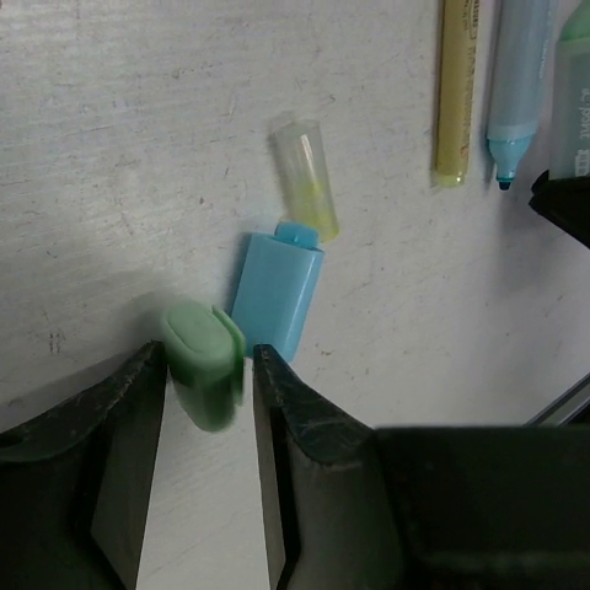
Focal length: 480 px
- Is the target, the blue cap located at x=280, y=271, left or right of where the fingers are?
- right
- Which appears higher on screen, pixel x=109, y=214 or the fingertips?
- pixel x=109, y=214
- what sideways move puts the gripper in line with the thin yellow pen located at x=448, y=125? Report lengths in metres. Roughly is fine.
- 0.09 m to the right
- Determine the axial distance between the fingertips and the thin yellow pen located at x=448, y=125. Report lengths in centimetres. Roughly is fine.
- approx. 9 cm
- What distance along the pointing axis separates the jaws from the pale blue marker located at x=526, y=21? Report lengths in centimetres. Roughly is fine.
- approx. 12 cm
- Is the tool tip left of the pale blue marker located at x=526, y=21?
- yes
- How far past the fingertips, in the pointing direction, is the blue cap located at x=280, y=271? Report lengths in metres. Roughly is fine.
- approx. 0.02 m
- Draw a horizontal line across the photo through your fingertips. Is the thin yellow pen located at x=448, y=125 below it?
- no
